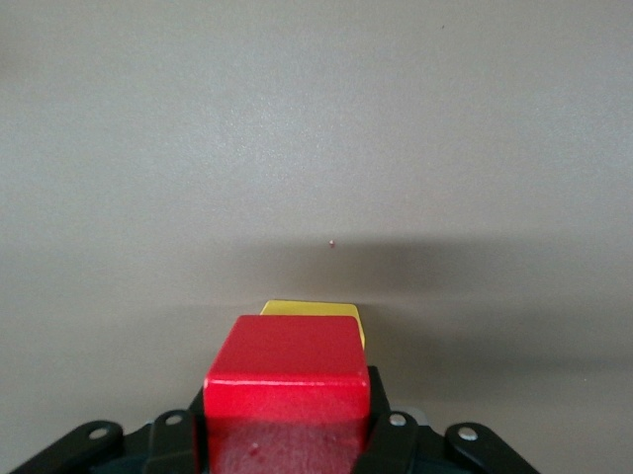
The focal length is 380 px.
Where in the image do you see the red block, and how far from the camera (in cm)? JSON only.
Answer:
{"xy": [288, 390], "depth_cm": 11.2}

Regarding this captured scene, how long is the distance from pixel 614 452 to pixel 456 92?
22.5 cm

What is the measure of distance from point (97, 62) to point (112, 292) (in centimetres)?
12.3

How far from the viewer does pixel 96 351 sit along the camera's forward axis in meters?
0.220

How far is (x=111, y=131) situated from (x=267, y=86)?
87mm

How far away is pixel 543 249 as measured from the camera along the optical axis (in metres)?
0.204

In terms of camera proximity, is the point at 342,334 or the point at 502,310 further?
the point at 502,310

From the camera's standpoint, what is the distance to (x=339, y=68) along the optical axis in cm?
19.3

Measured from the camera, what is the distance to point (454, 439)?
0.341 feet

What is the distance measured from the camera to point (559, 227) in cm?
20.2

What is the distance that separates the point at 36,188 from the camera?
0.207 m

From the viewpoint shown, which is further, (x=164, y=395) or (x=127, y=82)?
(x=164, y=395)

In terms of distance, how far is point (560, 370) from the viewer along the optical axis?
215 mm

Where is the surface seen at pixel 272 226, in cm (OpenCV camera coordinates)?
(-2.5, -0.8, 20.7)

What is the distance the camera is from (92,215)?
208 mm

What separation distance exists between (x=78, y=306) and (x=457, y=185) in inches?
8.67

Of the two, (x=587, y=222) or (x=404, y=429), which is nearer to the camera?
(x=404, y=429)

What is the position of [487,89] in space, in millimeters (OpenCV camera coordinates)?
(85, -77, 193)

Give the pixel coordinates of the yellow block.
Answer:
[315, 310]
